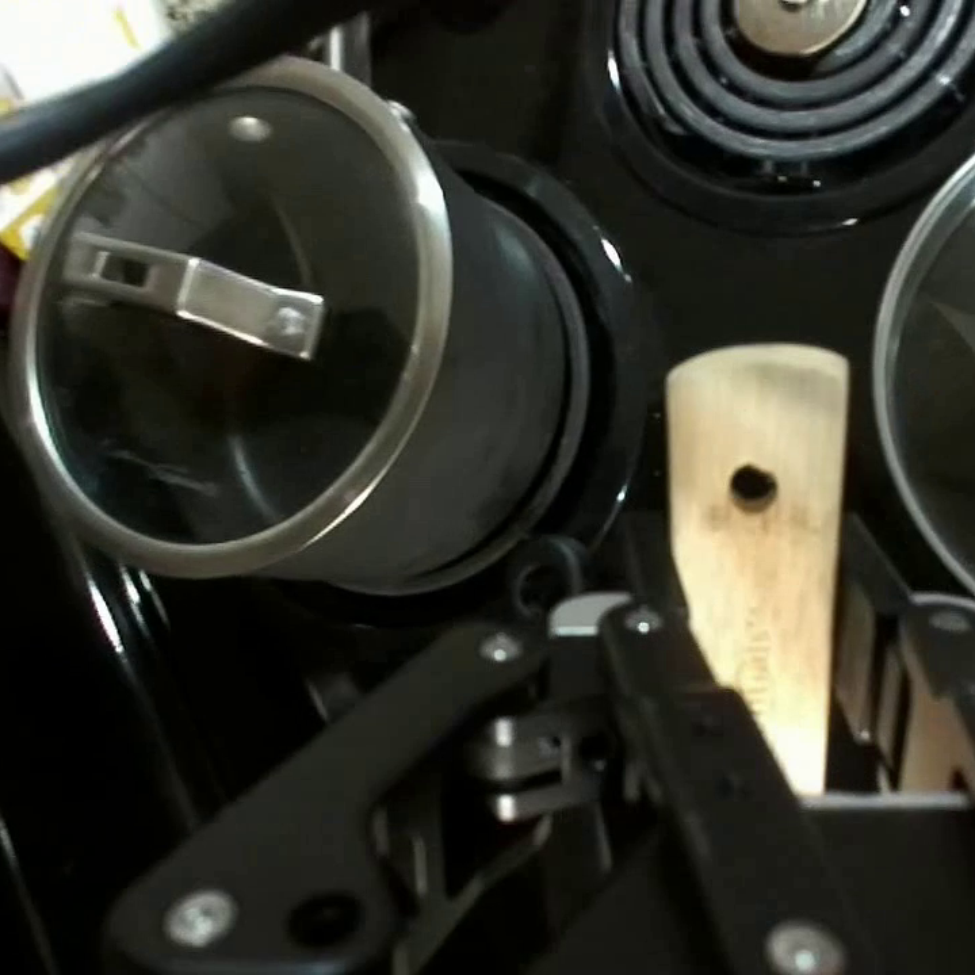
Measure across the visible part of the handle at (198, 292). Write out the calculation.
Physical size ≈ 7.9 cm
Edges: (68, 252), (320, 331)
Size in the image = √((320 - 68)² + (331 - 252)²) = 264 px
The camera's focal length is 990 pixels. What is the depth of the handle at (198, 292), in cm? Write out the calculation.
Distance from the camera = focal length × physical size / size in the image = 990 × 7.9 / 264 = 29.6 cm
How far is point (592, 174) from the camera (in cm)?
42.8
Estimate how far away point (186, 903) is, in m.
0.082
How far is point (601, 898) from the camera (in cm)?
8.6
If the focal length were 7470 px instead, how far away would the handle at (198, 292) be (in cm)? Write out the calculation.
Distance from the camera = focal length × physical size / size in the image = 7470 × 7.9 / 264 = 223.5 cm
